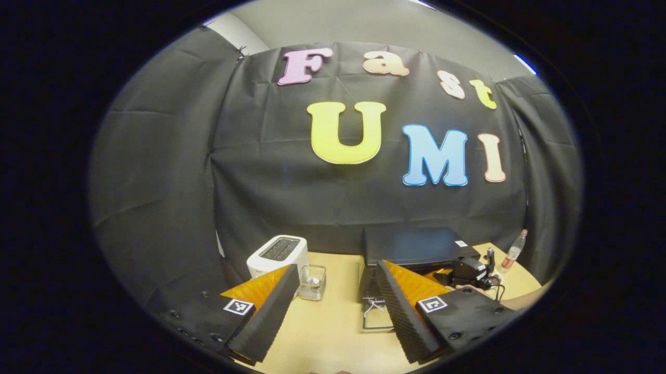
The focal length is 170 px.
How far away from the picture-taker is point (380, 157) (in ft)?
2.190

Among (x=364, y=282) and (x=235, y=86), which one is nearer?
(x=364, y=282)

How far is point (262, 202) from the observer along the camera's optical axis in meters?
0.724

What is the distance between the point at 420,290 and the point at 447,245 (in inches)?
17.28

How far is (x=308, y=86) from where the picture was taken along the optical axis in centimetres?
63.8

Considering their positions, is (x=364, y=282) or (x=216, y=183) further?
(x=216, y=183)

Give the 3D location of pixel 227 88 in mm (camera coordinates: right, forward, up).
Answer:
(-589, 609, 647)

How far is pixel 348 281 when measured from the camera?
1.668 feet

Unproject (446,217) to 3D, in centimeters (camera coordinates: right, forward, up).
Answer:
(55.3, 67.1, -15.1)

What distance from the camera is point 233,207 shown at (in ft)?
2.393

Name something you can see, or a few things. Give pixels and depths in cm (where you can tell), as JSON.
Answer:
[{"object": "bottle", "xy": [513, 251]}, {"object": "white toaster", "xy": [277, 253], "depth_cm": 43.9}, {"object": "black electric oven", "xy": [411, 245], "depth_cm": 43.2}, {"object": "small clear container", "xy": [311, 281]}, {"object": "pale wooden table", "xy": [333, 332]}]

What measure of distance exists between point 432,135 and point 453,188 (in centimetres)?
30.5

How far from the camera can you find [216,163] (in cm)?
68.1

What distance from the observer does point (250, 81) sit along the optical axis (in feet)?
2.066

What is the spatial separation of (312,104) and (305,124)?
0.392 ft

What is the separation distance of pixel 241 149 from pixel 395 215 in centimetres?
79.2

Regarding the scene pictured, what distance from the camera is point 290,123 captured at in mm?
664
